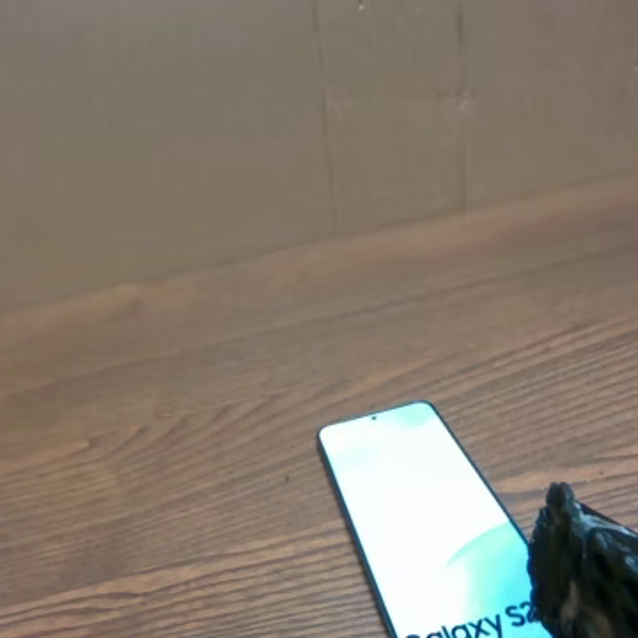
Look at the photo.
left or right for the phone @ (436, 534)

Right

How far does the hand have to reach forward to get level with the phone @ (436, 534)? A rough figure will do.

13 centimetres

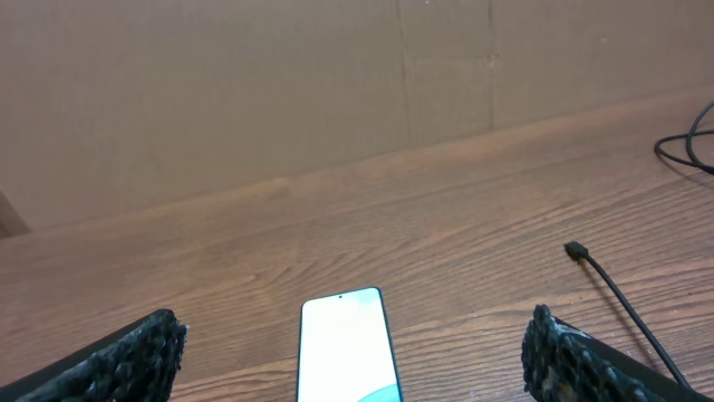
How far does the hand have to reach forward to get level with the phone @ (346, 361)? A rough figure will do.

12 centimetres

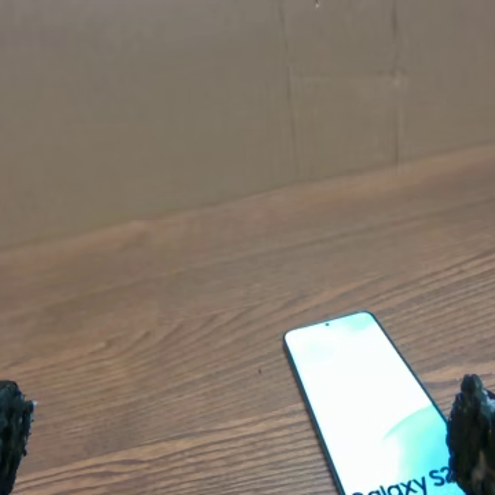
How far does the hand have to reach forward to get level with the phone @ (376, 414)? A rough figure will do.

13 centimetres

